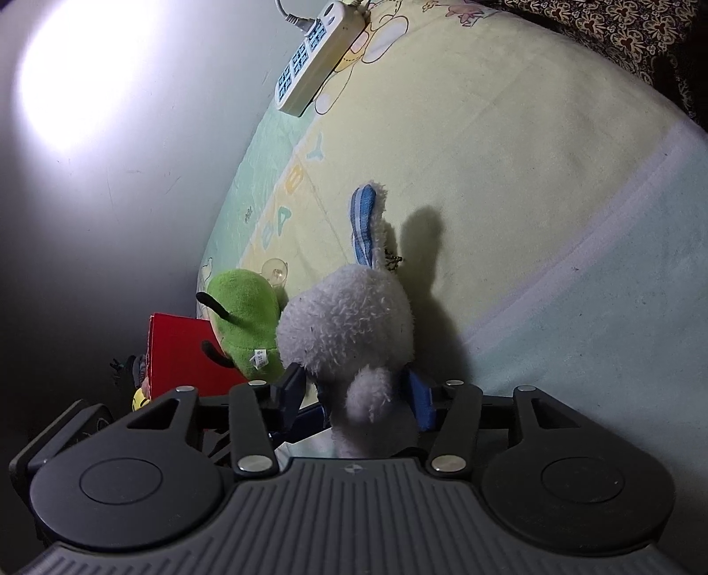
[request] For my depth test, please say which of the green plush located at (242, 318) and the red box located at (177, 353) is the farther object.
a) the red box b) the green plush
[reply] a
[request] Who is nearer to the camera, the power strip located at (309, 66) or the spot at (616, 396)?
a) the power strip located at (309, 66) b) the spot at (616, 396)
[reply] b
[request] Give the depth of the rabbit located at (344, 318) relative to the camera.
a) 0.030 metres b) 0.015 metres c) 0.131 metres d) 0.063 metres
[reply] c
